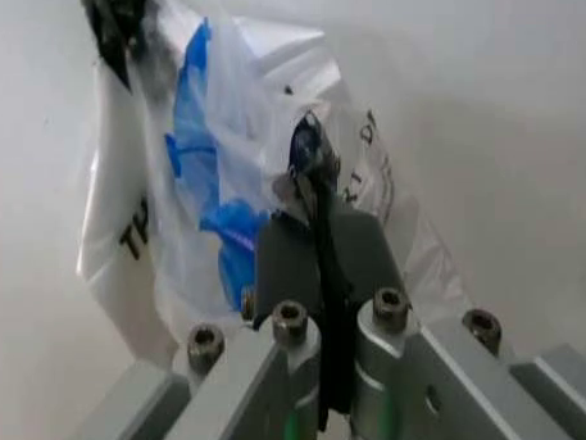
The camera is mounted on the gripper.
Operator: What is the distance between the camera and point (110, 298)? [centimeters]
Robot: Roughly 39.4 cm from the viewpoint.
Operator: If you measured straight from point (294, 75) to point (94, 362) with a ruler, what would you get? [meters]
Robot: Somewhere around 0.366 m.
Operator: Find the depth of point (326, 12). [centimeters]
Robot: Point (326, 12) sits about 39.1 cm away.
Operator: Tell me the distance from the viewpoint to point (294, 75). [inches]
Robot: Estimated at 14.0 in.
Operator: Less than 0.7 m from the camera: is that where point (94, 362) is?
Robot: Yes.
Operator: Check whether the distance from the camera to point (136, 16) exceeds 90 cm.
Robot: No.
